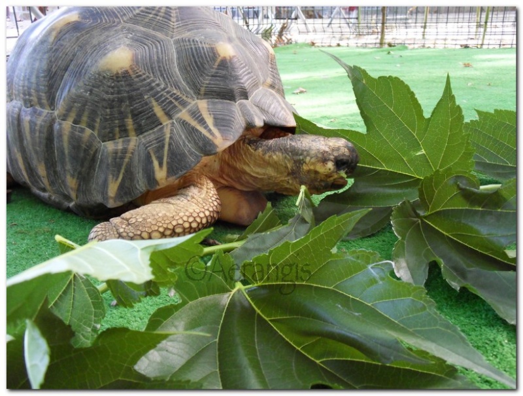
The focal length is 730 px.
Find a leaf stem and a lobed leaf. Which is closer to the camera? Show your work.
Leaf stem: pixel (205, 252), depth ≈ 55.8 cm
Lobed leaf: pixel (310, 326), depth ≈ 44.1 cm
Compare the depths: 44.1 < 55.8
Answer: lobed leaf
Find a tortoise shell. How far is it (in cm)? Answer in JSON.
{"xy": [131, 99], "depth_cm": 66.6}
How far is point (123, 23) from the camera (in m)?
0.701
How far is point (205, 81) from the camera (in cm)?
67.6
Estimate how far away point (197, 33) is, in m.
0.700
